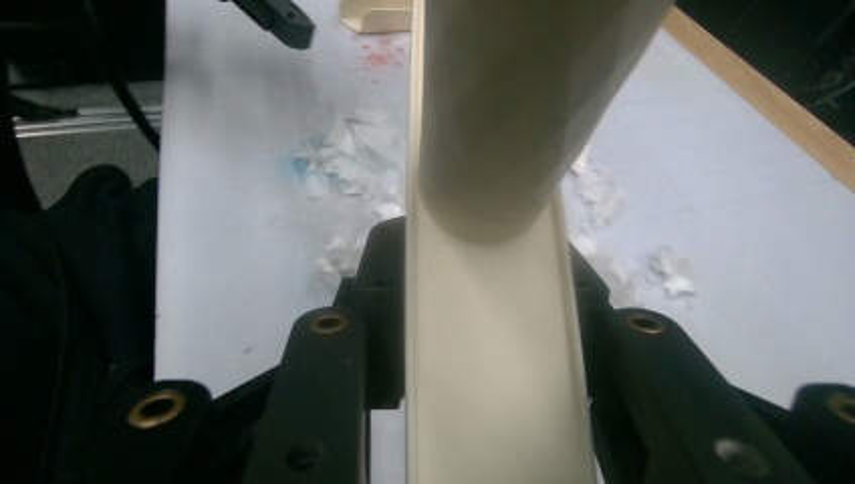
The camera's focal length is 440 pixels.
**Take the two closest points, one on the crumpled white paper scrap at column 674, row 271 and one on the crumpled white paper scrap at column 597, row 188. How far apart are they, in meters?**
0.04

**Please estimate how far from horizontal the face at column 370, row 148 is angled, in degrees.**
1

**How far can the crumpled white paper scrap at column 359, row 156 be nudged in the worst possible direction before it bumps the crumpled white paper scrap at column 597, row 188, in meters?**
0.12

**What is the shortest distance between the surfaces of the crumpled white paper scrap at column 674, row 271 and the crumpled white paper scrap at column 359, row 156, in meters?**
0.17

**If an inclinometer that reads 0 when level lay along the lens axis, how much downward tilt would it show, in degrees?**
53

